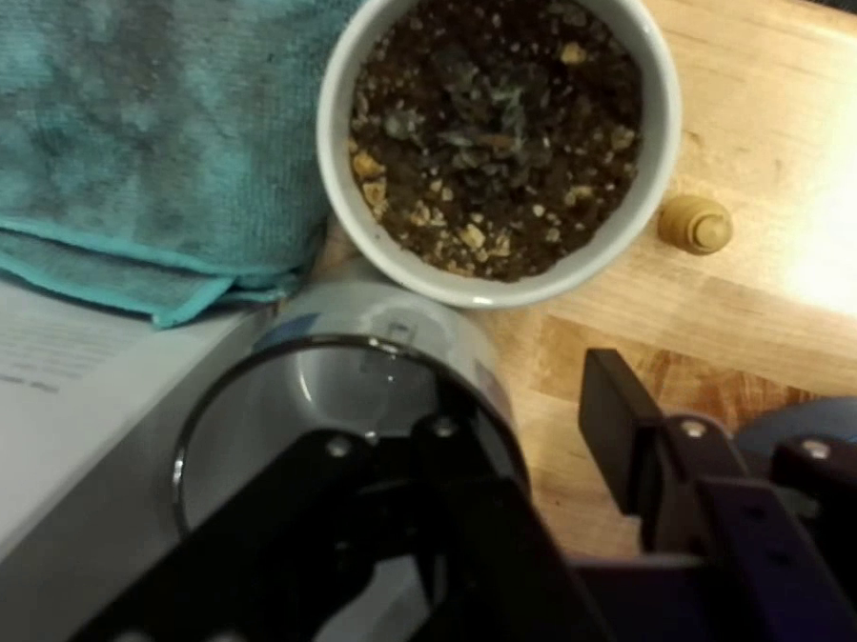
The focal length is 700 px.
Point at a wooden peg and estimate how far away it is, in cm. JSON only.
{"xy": [694, 223], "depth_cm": 18.6}
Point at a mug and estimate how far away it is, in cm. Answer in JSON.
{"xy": [404, 321], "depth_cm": 15.7}
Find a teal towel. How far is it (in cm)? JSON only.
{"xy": [71, 119], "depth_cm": 19.7}
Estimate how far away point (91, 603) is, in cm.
12.4
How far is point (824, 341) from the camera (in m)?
0.211
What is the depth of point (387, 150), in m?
0.179
